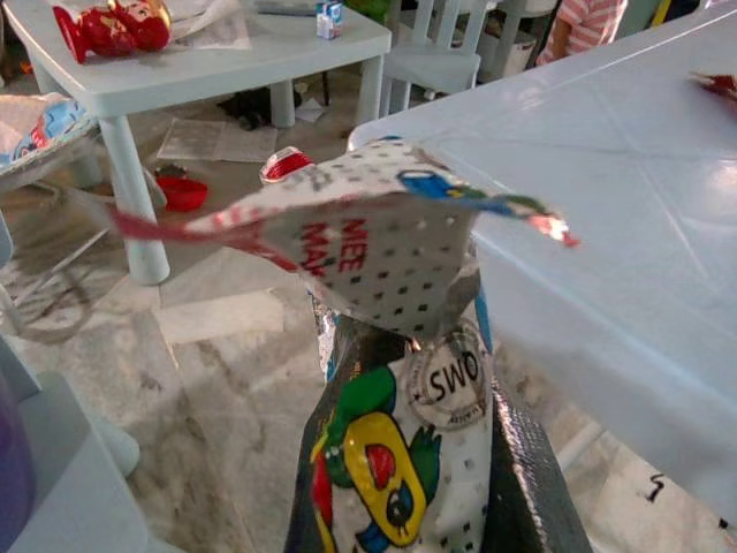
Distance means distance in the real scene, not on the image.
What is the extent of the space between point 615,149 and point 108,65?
0.945m

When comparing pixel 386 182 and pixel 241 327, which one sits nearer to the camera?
pixel 386 182

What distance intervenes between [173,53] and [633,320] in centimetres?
103.8

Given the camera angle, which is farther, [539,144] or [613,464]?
[613,464]

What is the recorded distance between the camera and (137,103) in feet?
2.793

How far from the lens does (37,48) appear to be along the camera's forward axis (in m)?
0.914

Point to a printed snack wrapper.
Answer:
(380, 266)

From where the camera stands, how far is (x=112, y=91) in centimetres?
82.2

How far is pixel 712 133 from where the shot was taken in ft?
0.947

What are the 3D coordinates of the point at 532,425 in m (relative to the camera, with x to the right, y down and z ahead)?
(0.024, 0.022, 0.068)

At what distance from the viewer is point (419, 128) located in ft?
0.775

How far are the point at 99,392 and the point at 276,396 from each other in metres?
0.349

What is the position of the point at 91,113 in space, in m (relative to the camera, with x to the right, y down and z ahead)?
(-0.505, -0.288, 0.842)

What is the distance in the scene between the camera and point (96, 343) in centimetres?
100.2

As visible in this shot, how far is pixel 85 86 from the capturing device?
822 mm

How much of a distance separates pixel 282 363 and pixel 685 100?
87.2cm

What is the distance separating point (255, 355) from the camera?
1.029 m

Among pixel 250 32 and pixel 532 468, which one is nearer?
pixel 532 468
